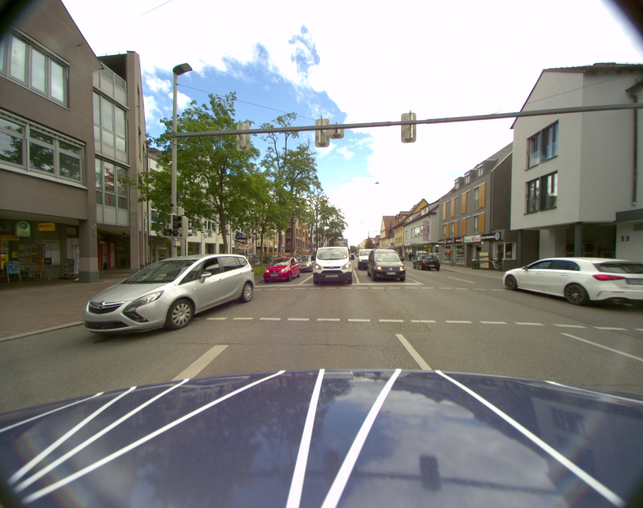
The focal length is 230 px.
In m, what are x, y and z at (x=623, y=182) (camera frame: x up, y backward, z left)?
(4.06, -12.39, -16.48)

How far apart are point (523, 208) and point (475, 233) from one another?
6.44 meters

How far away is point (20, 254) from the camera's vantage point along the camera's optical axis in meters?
11.9

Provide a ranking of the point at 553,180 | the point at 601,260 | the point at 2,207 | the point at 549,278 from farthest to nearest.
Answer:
the point at 601,260
the point at 553,180
the point at 2,207
the point at 549,278

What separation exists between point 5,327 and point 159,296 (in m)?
4.73

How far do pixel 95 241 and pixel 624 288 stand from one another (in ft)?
67.3

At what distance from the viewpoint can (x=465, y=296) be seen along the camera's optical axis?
8842 millimetres

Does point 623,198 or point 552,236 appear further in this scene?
point 552,236

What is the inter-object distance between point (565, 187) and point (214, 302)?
19.7 metres

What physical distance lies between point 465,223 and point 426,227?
11.3 meters

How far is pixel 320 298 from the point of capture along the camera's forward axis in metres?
8.94

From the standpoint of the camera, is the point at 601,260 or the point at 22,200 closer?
the point at 22,200

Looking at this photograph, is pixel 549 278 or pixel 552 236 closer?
pixel 549 278

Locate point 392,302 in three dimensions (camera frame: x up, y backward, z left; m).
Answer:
(-1.61, -7.88, -2.42)

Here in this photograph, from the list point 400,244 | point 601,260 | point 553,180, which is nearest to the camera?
point 553,180

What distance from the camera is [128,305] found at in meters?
4.29

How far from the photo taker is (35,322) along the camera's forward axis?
234 inches

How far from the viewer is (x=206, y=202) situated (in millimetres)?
12798

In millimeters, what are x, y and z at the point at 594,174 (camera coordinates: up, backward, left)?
(4582, -12537, -15088)

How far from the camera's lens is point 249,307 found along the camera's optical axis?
7.48 metres

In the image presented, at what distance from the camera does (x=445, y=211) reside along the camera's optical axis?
3015 cm

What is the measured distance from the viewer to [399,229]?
194ft

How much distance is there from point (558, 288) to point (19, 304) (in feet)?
58.8
